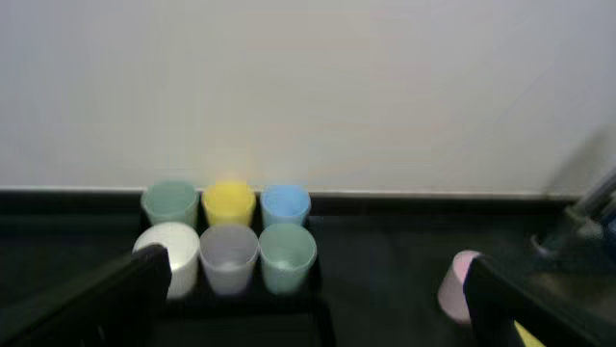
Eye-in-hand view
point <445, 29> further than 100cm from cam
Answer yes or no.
No.
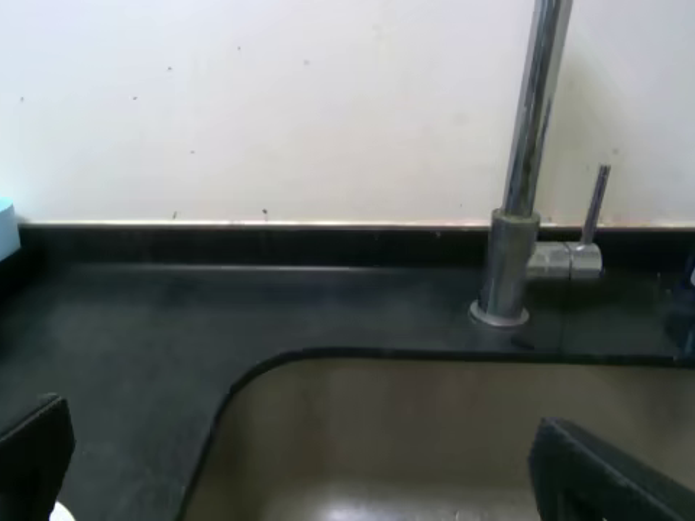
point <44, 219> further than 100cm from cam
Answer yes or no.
No.
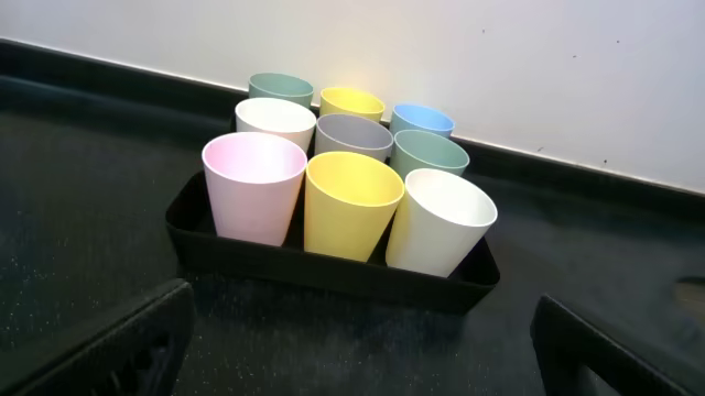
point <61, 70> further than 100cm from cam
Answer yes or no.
No.
